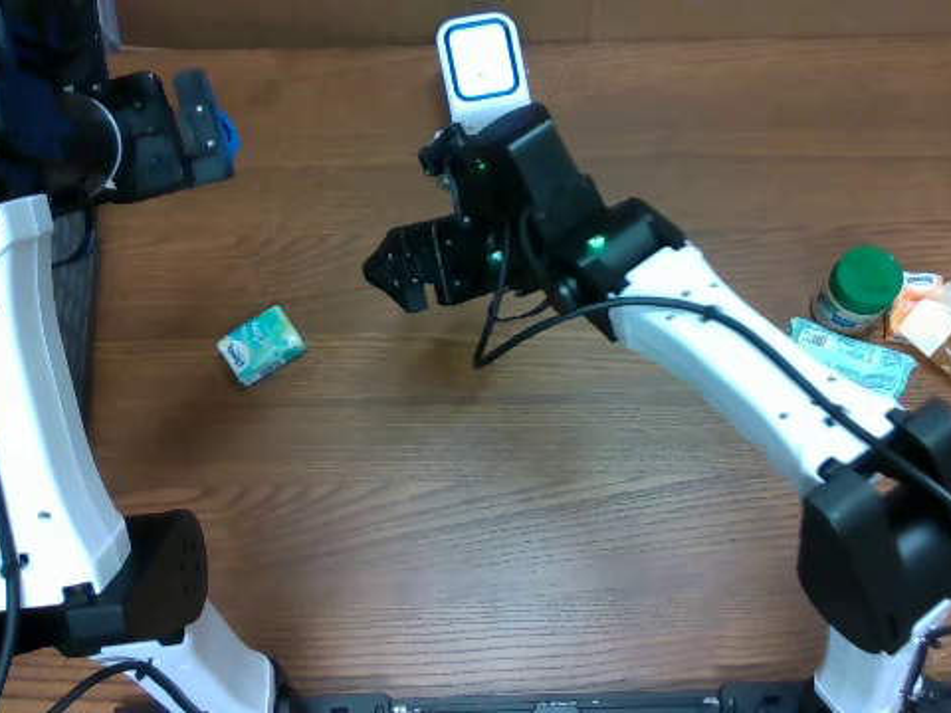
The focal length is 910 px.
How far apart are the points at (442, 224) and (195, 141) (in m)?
0.207
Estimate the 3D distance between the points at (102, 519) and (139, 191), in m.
0.202
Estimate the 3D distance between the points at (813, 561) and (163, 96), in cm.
44.8
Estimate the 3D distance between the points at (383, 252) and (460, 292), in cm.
7.4
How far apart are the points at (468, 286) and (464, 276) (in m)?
0.009
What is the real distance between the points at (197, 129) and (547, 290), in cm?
23.8
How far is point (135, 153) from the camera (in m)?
0.520
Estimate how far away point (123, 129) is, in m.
0.507
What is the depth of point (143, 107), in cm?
51.8
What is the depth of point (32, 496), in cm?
38.8
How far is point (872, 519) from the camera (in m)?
0.443
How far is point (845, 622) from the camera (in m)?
0.505
